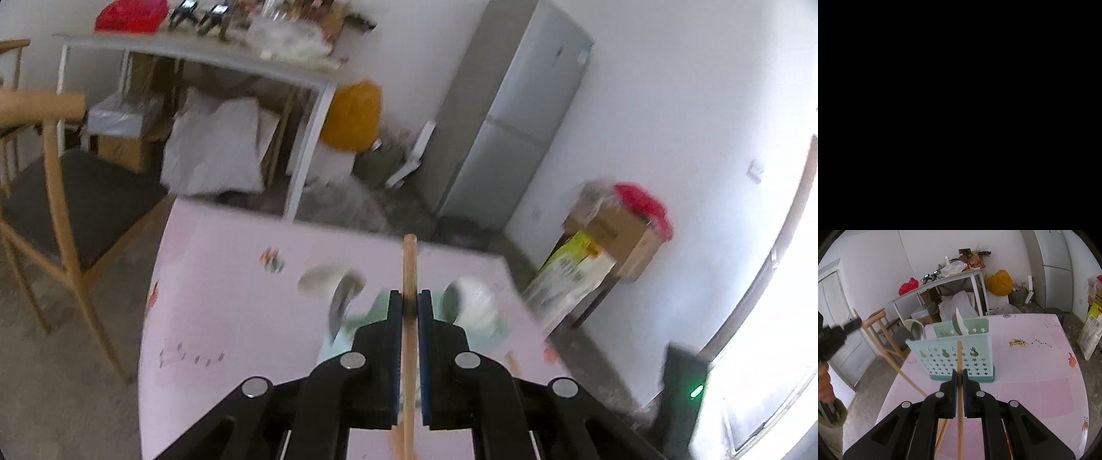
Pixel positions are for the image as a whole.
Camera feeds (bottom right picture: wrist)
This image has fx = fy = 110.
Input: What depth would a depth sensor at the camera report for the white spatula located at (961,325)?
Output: approx. 7.8 inches
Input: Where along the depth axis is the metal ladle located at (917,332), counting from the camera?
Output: approx. 10.1 inches
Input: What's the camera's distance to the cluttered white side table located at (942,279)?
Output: approx. 33.0 inches
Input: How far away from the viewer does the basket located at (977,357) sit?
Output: approx. 8.2 inches
